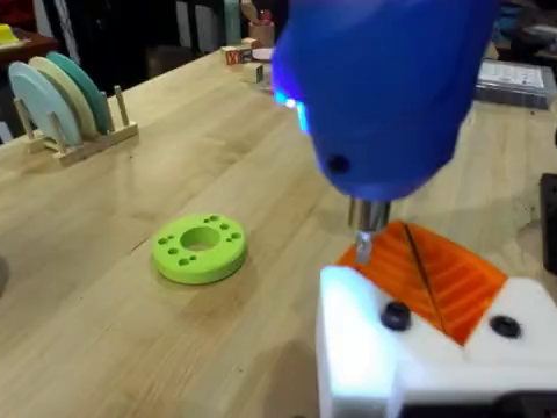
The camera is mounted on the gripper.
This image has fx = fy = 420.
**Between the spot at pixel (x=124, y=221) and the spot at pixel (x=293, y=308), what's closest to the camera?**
the spot at pixel (x=293, y=308)

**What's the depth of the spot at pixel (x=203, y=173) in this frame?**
55.1 cm

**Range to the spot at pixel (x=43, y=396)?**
30.4 cm

